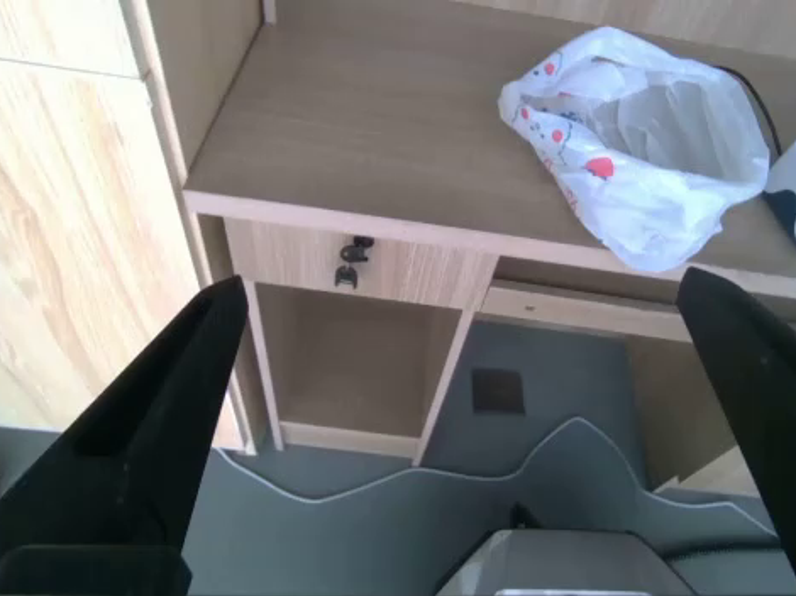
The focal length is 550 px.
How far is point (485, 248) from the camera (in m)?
0.552
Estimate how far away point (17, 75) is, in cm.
43.8
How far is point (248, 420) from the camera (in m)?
0.944
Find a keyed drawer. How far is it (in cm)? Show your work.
Pixel: (417, 273)
Edge pixels: (230, 247), (489, 283)
Size in the image = sqrt((489 - 230)^2 + (283 - 247)^2) = 261 px
Actual size ≈ 28.7 cm
Distance = focal length * actual size / size in the image = 550 * 28.7 / 261 = 60.5 cm
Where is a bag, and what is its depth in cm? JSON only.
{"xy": [635, 121], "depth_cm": 67.1}
